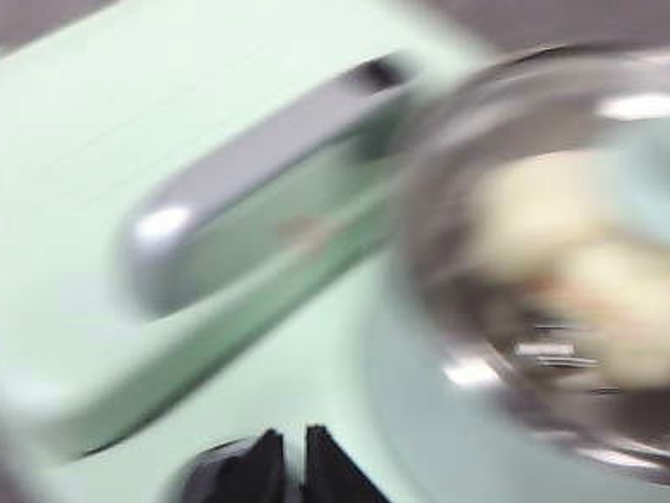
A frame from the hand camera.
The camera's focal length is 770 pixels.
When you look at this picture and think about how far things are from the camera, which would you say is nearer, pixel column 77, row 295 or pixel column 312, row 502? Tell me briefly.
Closer: pixel column 312, row 502

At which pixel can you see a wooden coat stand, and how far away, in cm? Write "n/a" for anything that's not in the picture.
n/a

